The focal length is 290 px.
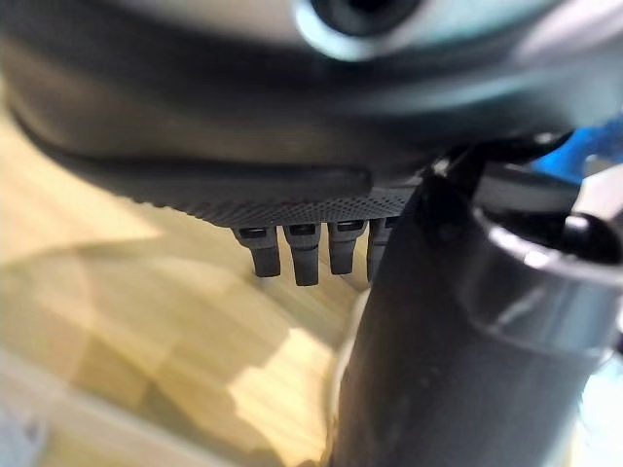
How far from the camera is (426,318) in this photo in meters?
0.058

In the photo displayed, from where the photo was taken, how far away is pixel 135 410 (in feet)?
0.525

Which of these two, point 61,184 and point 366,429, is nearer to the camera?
point 366,429

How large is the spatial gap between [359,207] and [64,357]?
0.540 ft

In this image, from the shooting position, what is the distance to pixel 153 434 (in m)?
0.167

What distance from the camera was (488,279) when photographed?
50 millimetres

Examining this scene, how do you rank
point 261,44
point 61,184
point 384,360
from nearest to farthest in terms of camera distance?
point 261,44 < point 384,360 < point 61,184

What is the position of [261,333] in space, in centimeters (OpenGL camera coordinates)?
(-3.5, -4.8, -16.2)

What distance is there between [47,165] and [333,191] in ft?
0.420

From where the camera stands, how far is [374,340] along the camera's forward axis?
0.230 feet

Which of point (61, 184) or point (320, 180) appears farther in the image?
point (61, 184)

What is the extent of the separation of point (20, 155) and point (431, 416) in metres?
0.169

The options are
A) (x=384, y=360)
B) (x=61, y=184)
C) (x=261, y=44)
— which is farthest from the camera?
(x=61, y=184)

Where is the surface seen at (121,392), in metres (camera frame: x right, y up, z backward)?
(-0.107, -0.077, -0.156)

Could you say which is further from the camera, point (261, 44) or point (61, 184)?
point (61, 184)

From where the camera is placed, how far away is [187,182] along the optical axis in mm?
62

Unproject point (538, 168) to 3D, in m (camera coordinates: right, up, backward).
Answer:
(0.037, 0.013, -0.051)

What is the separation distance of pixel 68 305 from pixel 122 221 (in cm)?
4.8

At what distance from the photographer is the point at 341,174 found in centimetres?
6.0

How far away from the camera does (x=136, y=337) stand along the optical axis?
0.487 ft

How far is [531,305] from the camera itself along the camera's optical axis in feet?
0.161

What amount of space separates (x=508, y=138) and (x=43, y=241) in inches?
6.77

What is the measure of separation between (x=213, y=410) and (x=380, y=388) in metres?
0.141
